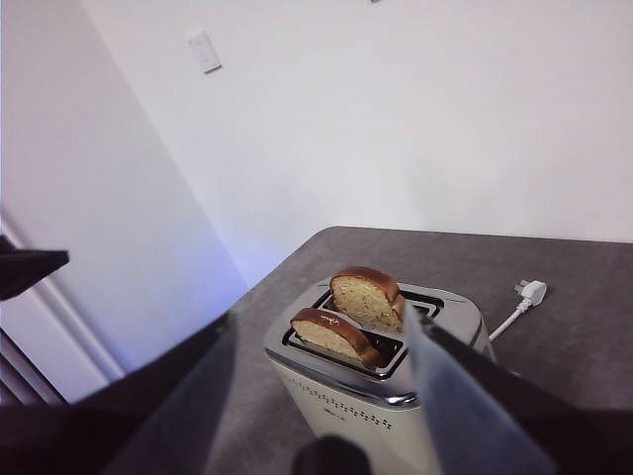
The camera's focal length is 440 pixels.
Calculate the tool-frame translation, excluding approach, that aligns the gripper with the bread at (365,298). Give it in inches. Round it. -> 2 inches right, 7 inches down
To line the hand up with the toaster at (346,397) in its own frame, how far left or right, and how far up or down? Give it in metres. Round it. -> 0.02 metres right, 0.23 metres down
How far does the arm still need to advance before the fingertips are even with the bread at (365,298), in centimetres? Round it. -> 34 centimetres
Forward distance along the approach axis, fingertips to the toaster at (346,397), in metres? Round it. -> 0.24 metres
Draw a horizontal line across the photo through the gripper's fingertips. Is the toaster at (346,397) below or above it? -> below
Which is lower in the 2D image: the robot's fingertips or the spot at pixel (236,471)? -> the spot at pixel (236,471)
